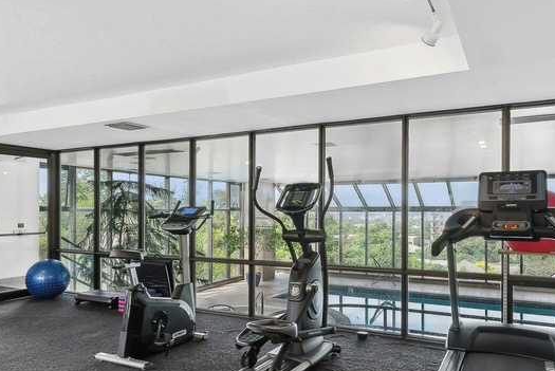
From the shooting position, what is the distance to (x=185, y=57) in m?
3.66

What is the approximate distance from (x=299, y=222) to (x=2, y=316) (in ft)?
13.8

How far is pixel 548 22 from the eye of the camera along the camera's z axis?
7.86 feet

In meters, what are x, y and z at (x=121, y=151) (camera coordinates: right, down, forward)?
(-2.36, -0.50, 6.64)

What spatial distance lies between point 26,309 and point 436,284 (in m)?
5.26

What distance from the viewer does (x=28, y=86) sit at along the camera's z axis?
450 centimetres

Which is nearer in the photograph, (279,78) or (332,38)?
(332,38)

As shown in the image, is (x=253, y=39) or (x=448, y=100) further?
(x=448, y=100)

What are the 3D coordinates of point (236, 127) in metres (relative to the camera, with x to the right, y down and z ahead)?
(-0.50, -0.69, 5.35)

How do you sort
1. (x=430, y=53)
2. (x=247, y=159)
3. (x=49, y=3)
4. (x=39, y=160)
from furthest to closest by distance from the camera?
(x=39, y=160), (x=247, y=159), (x=430, y=53), (x=49, y=3)

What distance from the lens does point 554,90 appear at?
3710 millimetres

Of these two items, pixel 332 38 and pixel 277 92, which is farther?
pixel 277 92

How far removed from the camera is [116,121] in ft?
16.1

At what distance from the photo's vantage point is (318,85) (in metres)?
3.71

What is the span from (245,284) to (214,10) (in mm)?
3812

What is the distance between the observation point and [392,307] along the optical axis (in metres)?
4.70

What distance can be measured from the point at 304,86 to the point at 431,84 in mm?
1030

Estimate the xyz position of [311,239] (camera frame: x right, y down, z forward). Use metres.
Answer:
(0.30, 0.49, 3.87)

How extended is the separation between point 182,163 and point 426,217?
345 centimetres

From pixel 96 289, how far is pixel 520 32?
6439 millimetres

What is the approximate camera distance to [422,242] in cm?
462

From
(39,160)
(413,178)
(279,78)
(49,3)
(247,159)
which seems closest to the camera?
(49,3)

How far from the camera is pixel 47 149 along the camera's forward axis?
277 inches
